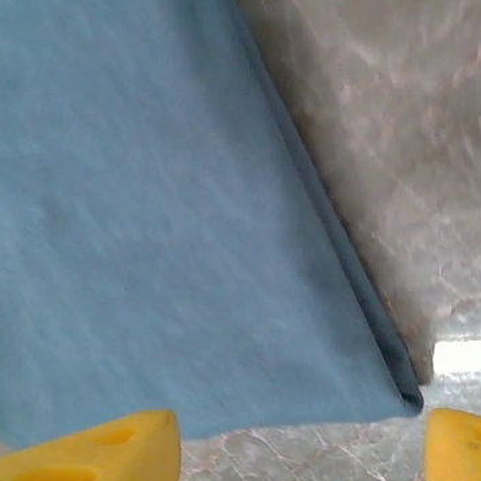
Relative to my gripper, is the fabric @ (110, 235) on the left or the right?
left

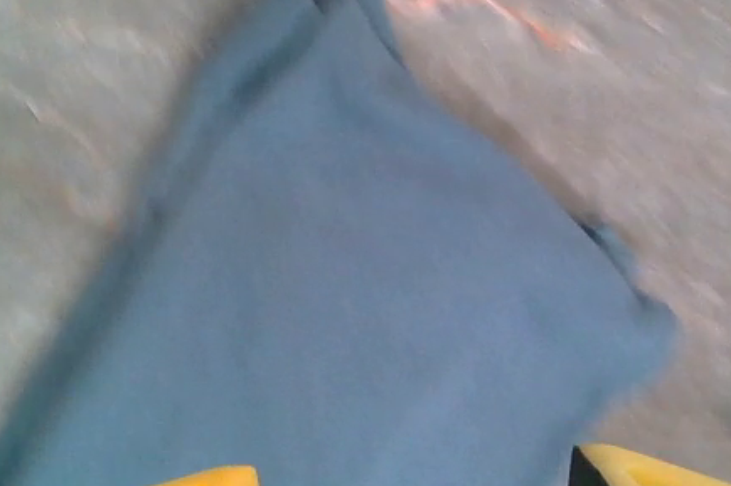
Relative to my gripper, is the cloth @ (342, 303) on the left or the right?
left

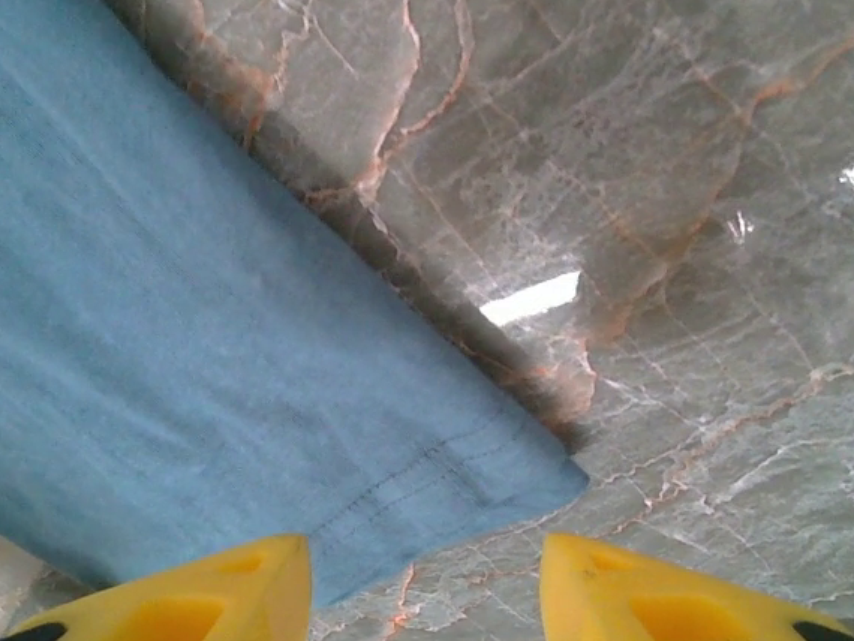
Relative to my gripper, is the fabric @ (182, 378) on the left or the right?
left

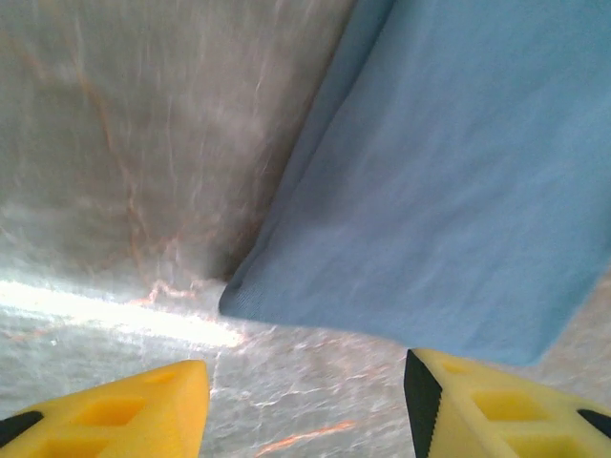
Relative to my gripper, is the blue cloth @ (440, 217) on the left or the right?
right

